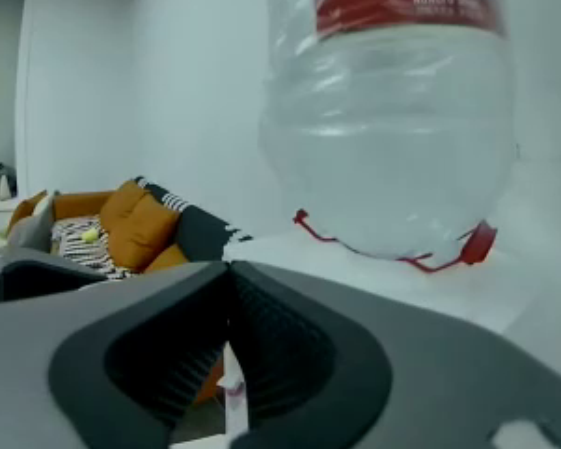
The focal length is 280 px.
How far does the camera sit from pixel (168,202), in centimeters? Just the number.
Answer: 140.3
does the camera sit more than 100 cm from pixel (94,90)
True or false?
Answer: true
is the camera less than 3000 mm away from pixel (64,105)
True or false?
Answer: true
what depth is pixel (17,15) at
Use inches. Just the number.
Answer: 58.8
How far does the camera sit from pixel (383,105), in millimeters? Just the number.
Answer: 196
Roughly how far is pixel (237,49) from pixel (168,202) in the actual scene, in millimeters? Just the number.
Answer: 868
